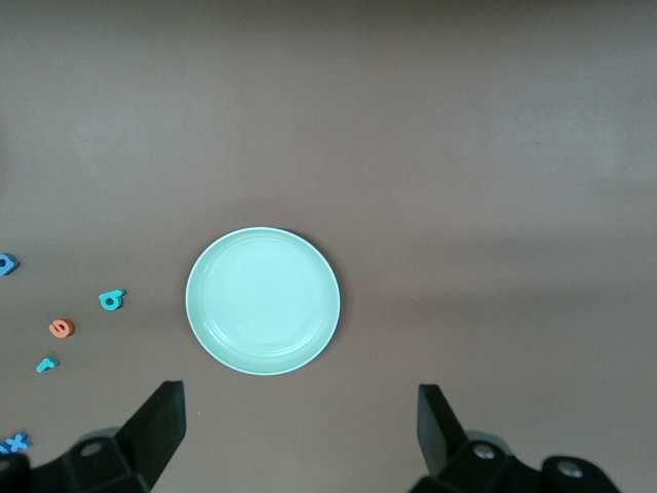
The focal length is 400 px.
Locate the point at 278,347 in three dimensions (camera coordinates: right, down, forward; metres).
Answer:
(-0.071, 0.135, 0.541)

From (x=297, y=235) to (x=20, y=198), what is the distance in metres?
0.364

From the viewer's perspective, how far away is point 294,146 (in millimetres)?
500

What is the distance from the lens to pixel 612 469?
22.59 inches

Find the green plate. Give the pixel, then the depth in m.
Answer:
[264, 300], 0.531 m

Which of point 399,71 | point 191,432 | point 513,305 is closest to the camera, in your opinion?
point 399,71

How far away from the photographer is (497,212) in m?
0.513

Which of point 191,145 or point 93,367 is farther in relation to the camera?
point 93,367

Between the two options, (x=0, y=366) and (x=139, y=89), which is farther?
(x=0, y=366)

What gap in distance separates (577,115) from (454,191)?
17.7 centimetres

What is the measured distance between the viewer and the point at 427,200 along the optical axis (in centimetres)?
51.1

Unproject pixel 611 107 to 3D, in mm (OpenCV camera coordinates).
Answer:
(349, -175, 490)

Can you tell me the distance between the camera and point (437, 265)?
52.6cm

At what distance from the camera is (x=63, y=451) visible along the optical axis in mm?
578

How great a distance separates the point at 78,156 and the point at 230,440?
0.439m

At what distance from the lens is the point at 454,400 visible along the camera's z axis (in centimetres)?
55.9

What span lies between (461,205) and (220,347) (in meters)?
0.370

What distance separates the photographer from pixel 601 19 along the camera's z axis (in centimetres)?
47.3
